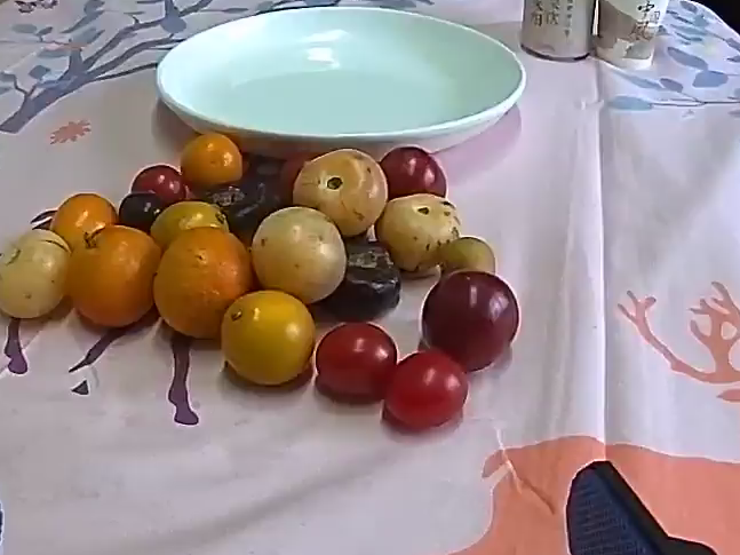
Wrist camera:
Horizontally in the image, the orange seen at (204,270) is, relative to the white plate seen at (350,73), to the left.
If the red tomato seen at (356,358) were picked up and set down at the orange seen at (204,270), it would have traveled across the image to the left.
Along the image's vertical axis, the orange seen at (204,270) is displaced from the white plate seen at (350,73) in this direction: down.
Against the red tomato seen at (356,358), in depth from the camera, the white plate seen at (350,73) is farther.
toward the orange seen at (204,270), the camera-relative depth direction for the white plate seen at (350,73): closer
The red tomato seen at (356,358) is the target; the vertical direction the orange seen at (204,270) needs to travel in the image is down.
